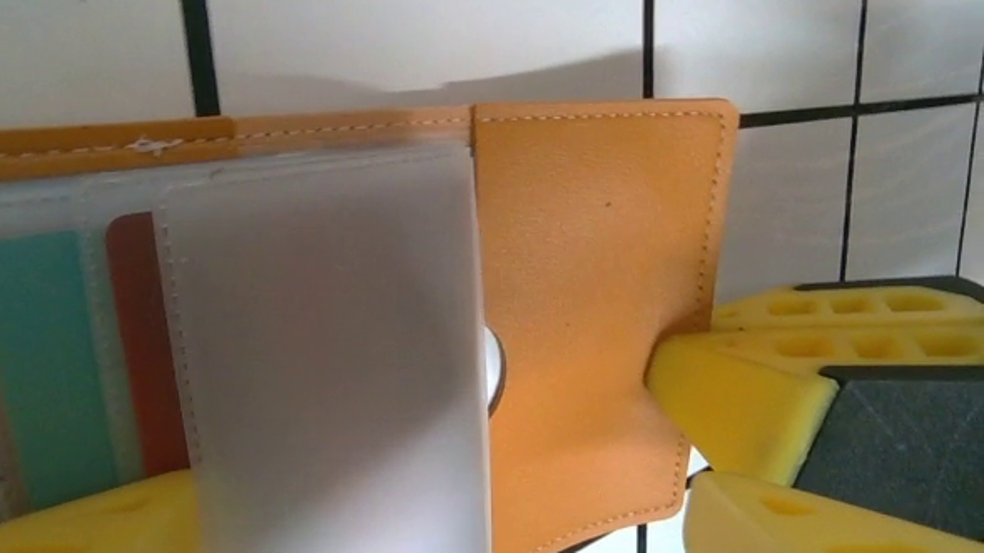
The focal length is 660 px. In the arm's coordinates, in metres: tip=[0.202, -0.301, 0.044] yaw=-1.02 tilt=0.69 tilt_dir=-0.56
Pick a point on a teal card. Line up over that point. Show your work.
Teal card: pixel (27, 278)
Going straight down, the gripper lands at: (401, 462)
Offset right in the image ≈ -0.047 m
Offset up in the image ≈ 0.035 m
Image right, in the arm's axes = (cos(yaw), sin(yaw)) = (cos(-1.02), sin(-1.02)) = (0.523, -0.852)
Image up, in the arm's axes = (-sin(yaw), cos(yaw)) = (0.852, 0.523)
Move = offset right × image right + offset up × image up = -0.047 × (0.523, -0.852) + 0.035 × (0.852, 0.523) = (0.005, 0.058) m
New position = tip + move = (0.202, -0.301) + (0.005, 0.058) = (0.207, -0.243) m
Distance to move = √(0.005² + 0.058²) = 0.058 m
Lined up before moving (within 0.02 m)? 0.058 ≥ 0.02, so no
